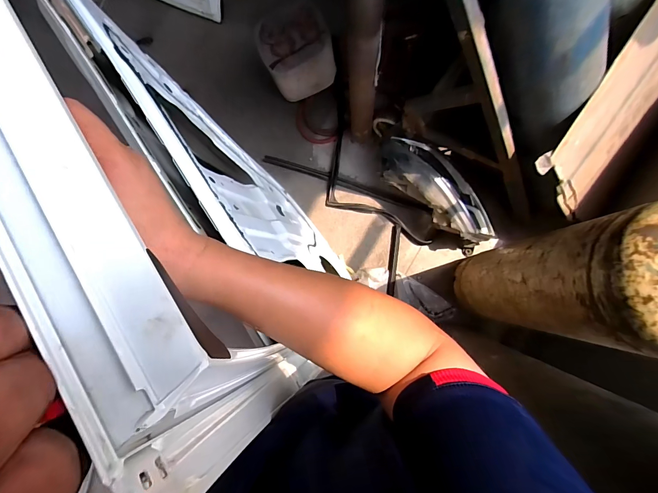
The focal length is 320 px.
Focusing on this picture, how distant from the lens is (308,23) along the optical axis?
119.9cm

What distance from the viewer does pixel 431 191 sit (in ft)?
3.864

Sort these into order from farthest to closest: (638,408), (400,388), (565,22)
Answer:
(565,22) > (638,408) > (400,388)

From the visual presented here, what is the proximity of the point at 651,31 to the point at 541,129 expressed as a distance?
11.28 inches

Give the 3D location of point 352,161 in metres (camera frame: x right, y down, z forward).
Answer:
(0.102, -0.376, 1.405)

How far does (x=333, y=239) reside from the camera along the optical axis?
4.614 ft

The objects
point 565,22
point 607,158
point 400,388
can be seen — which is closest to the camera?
point 400,388

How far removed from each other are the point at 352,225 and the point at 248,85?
89.2 cm

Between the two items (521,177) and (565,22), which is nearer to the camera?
(565,22)

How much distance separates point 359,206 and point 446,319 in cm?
59.2

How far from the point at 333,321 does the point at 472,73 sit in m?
0.795

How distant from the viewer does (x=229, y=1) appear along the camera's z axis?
148.7 cm

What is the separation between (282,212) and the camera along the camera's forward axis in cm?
95.6

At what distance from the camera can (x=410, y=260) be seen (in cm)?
136.5

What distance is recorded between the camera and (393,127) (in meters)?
1.259

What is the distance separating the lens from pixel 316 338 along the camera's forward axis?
265mm

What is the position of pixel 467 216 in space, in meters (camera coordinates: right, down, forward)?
(0.502, -0.110, 1.164)

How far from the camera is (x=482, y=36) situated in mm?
707

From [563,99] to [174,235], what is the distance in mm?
977

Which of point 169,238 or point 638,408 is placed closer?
point 169,238

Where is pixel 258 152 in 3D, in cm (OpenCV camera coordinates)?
(-35.2, -46.6, 157.0)

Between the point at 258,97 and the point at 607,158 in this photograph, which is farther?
the point at 258,97

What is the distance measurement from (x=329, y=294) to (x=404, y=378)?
95 mm
